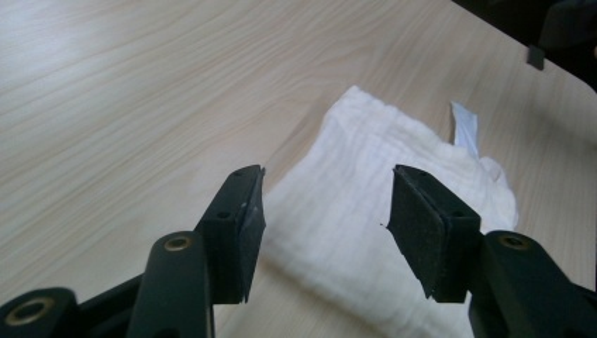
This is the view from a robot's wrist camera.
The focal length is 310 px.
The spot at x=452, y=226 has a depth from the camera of 67 mm.
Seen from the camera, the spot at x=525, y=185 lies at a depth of 248 mm.
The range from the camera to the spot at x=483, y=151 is 256 mm.
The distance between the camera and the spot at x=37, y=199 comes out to 152 mm.
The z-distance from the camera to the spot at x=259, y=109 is 218 mm.
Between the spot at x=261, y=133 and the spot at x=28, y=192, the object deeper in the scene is the spot at x=261, y=133.
